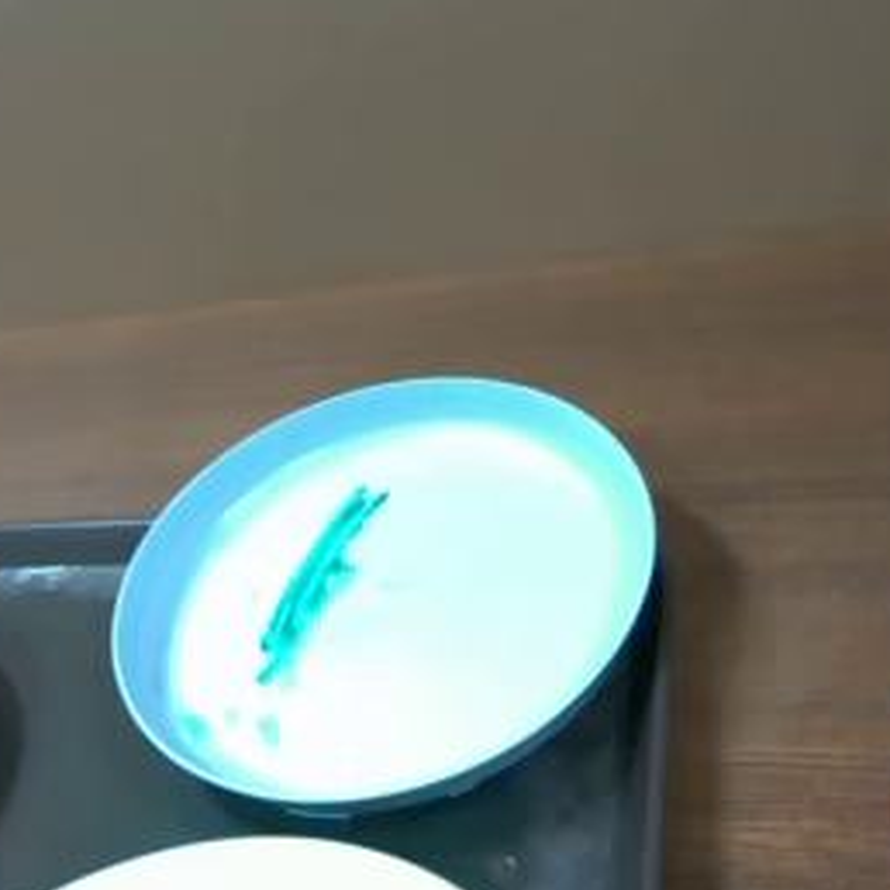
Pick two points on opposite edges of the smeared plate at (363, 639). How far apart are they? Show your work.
Physical size ≈ 18.0 cm
Edge pixels: (114, 649), (652, 542)
Size in the image = √((652 − 114)² + (649 − 542)²) = 549 px
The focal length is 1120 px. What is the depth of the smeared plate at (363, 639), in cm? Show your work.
Distance = focal length × physical size / size in the image = 1120 × 18.0 / 549 = 36.7 cm
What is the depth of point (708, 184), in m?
0.59
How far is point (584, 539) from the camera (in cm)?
37.4
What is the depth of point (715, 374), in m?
0.48
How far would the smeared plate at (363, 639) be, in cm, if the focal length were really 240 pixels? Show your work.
Distance = focal length × physical size / size in the image = 240 × 18.0 / 549 = 7.9 cm
